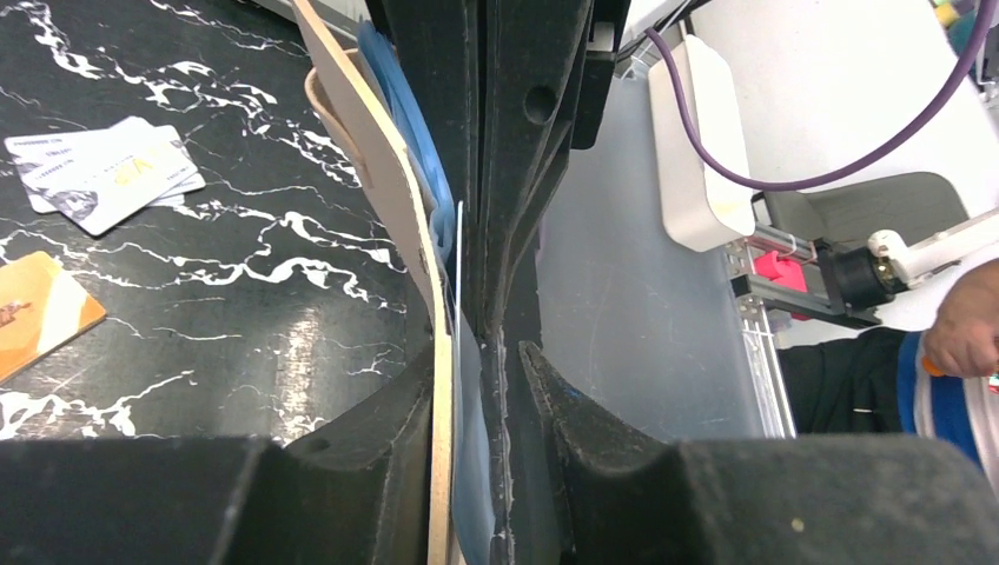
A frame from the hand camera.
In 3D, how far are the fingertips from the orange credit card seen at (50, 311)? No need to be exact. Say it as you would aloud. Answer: Three hundred eight millimetres.
